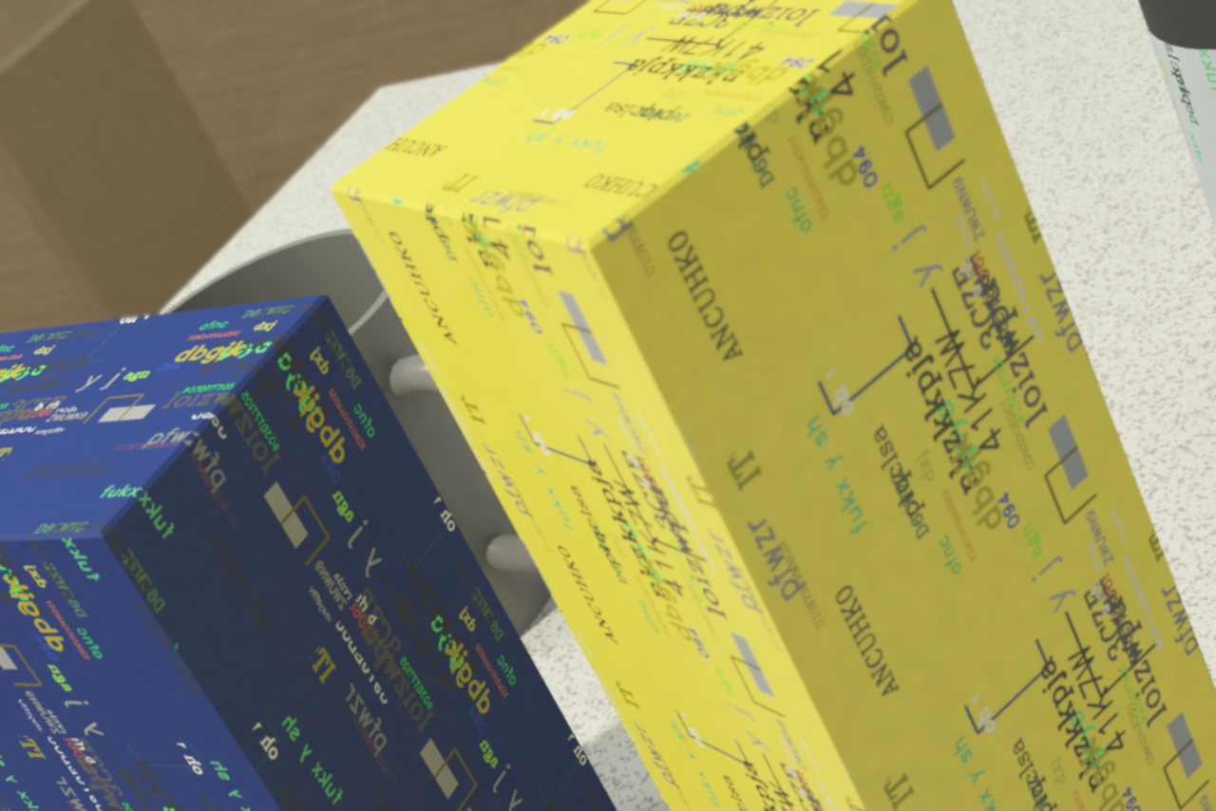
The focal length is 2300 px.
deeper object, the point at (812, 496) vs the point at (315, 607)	point at (315, 607)
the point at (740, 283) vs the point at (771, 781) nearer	point at (740, 283)
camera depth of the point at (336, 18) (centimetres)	407.3
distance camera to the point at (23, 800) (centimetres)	43.3
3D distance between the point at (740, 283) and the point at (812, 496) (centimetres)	3.1
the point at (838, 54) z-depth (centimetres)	28.3
